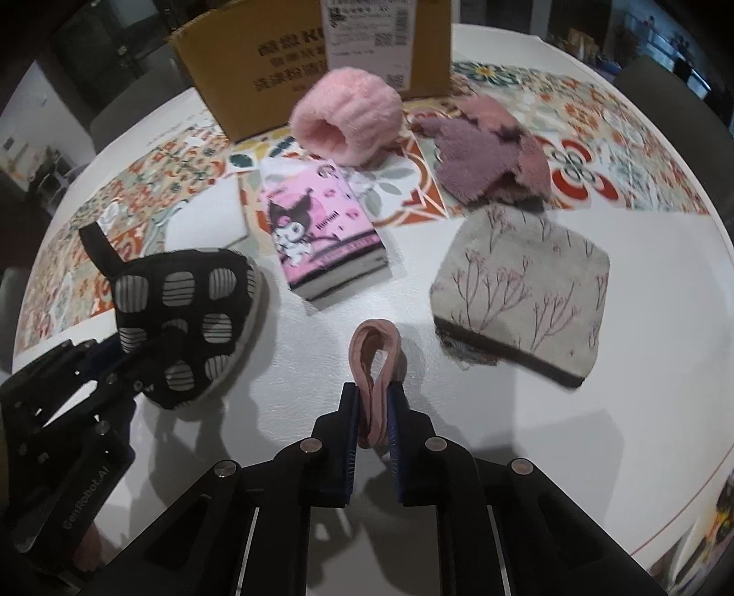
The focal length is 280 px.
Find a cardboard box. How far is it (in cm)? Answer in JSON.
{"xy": [246, 90], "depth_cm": 17.2}
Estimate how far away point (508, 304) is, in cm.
13.2
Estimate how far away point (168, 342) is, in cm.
10.8
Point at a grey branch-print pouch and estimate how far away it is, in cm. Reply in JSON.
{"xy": [518, 290], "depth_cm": 13.2}
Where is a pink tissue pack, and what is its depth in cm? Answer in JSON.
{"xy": [327, 243], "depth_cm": 13.6}
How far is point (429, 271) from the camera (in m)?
0.15
